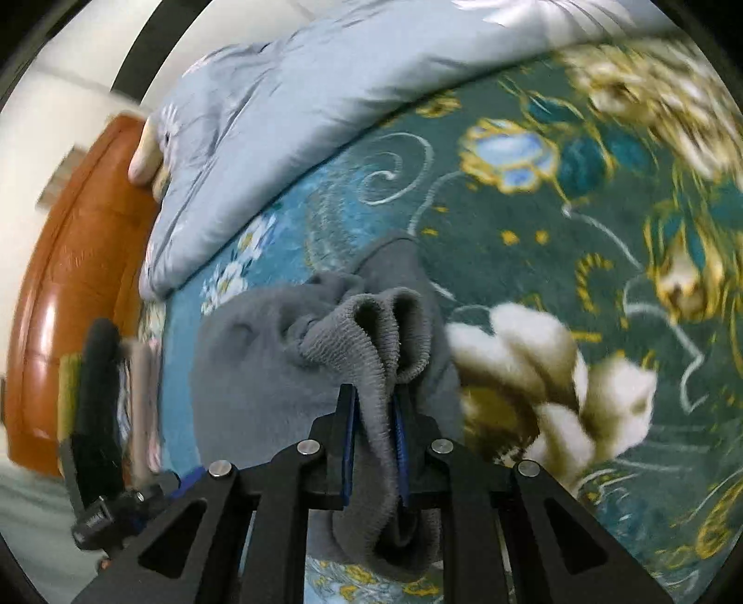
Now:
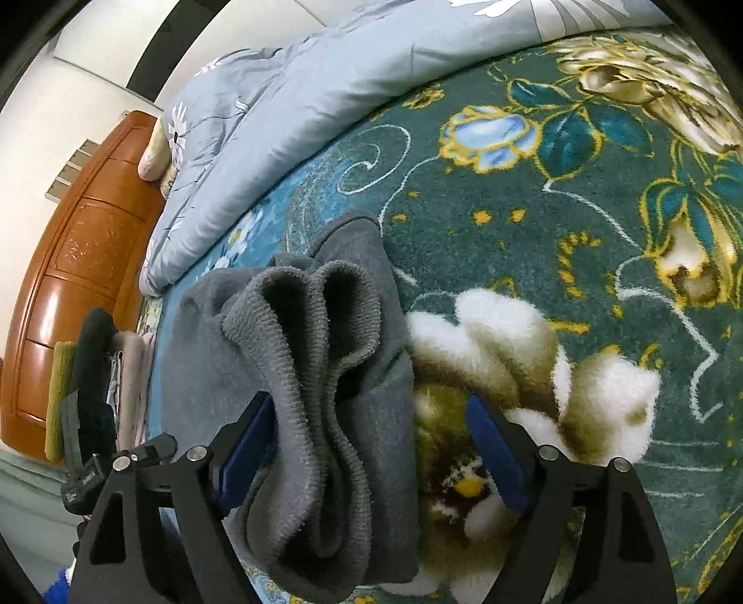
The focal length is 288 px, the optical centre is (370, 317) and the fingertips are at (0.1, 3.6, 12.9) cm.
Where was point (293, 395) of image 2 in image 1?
[382, 408]
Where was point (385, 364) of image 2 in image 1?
[436, 373]
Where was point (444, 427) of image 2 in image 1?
[484, 423]
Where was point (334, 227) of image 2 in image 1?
[377, 247]
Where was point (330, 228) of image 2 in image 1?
[372, 248]
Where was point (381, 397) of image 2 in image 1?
[436, 404]
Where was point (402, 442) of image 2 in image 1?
[456, 441]
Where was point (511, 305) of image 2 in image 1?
[539, 318]
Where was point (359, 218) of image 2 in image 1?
[400, 239]
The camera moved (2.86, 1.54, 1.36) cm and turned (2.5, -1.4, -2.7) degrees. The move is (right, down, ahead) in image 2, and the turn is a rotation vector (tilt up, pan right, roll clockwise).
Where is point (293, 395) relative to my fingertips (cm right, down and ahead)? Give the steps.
Same point in image 1: (382, 408)
Lens distortion: small
Corrected for the turn = (382, 408) rotated by (-2.5, 1.4, 2.7) degrees = (385, 423)
Parallax in x = 385 - 293 = 92 px
Pixels from centre = 385 - 370 = 15 px
Depth = (focal length * move right - pixels from centre * move ahead) / parallax = (288 * 2.86 - 15 * 1.36) / 92 = (823.68 - 20.4) / 92 = 803.28 / 92 = 8.7 cm
Right of the camera: about -2.5 cm
Down from the camera: about 2.5 cm
Offset = (right, down, depth) - fingertips = (-2.5, 2.5, 8.7) - (0.1, 3.6, 12.9) = (-2.6, -1.1, -4.2) cm
Would closing now pinch that exact spot? no
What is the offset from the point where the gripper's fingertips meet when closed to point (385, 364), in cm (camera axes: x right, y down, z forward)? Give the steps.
Same point in image 1: (436, 373)
Lens distortion: small
Corrected for the turn = (436, 373) rotated by (-2.5, 1.4, 2.7) degrees = (441, 390)
Parallax in x = 441 - 385 = 56 px
Pixels from centre = 441 - 370 = 71 px
Depth = (focal length * move right - pixels from centre * move ahead) / parallax = (288 * 2.86 - 71 * 1.36) / 56 = (823.68 - 96.56) / 56 = 727.12 / 56 = 13.0 cm
Right of the camera = (x - centre x) * depth / focal length = (385 - 370) * 13.0 / 288 = 0.7 cm
Down from the camera = (y - centre y) * depth / focal length = (364 - 317) * 13.0 / 288 = 2.1 cm
Offset = (right, down, depth) - fingertips = (0.7, 2.1, 13.0) - (0.1, 3.6, 12.9) = (0.6, -1.5, 0.1) cm
Would closing now pinch that exact spot? maybe
